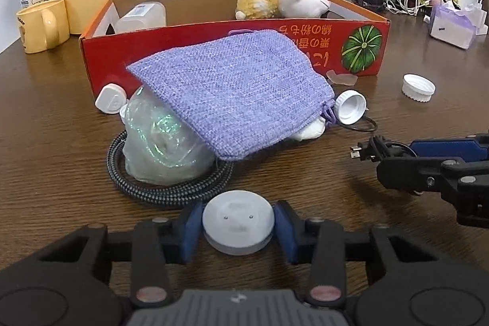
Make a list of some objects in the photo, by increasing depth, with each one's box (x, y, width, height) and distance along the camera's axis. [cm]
white plastic bottle cap: [202, 190, 72, 65]; 15.6 cm
black braided cable: [106, 130, 128, 79]; 17.9 cm
purple cloth pouch: [128, 30, 206, 130]; 19.1 cm
white plastic bottle cap: [333, 90, 34, 35]; 24.4 cm
white plastic bottle cap: [95, 83, 32, 31]; 24.8 cm
white plastic bottle cap: [402, 74, 34, 28]; 28.5 cm

